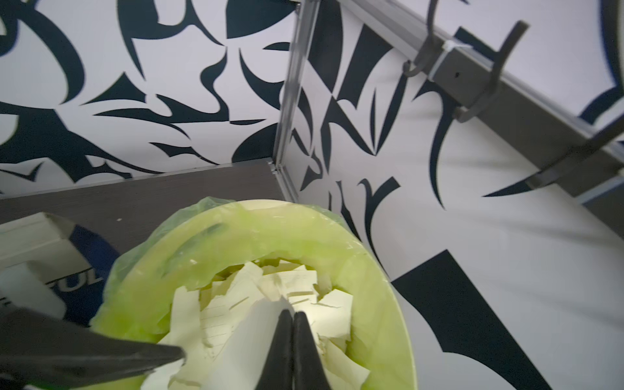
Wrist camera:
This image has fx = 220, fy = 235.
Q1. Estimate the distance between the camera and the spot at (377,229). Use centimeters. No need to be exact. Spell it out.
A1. Forty-two centimetres

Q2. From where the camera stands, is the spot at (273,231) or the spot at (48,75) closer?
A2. The spot at (273,231)

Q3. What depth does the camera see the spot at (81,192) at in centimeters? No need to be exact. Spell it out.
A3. Fifty-three centimetres

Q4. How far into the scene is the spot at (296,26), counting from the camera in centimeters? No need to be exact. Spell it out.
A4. Forty-five centimetres

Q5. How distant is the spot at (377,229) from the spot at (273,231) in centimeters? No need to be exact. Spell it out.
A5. Twenty-five centimetres

